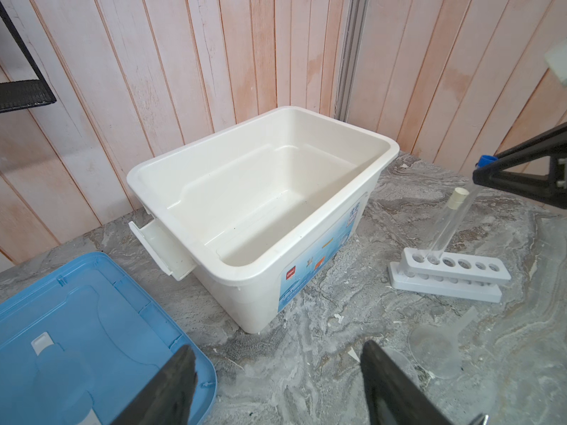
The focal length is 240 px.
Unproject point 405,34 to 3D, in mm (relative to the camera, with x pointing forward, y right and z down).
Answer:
(648, 319, -437)

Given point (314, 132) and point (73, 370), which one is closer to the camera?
point (73, 370)

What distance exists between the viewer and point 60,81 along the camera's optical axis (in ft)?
1.166

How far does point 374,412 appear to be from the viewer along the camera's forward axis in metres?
0.081

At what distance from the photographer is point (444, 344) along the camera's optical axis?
32.5cm

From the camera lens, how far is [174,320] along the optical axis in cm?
33.9

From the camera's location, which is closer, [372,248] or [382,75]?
[372,248]

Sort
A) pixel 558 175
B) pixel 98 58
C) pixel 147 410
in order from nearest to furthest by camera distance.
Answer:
pixel 147 410, pixel 558 175, pixel 98 58

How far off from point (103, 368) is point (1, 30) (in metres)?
0.424

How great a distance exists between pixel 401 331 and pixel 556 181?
23.1 centimetres

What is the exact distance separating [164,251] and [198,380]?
15.7 centimetres

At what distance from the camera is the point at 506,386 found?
0.292 meters

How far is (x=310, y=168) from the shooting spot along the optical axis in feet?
1.609

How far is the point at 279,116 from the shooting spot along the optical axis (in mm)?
457

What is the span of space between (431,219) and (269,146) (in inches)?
14.21

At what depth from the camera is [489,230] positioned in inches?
19.00

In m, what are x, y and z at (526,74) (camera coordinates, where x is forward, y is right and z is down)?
(0.531, 0.516, -0.274)

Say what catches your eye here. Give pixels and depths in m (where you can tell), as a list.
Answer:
- blue-capped tube [487,159]: 0.275 m
- clear dish [433,345]
- white-capped tube [458,194]
- rack [452,289]: 0.364 m
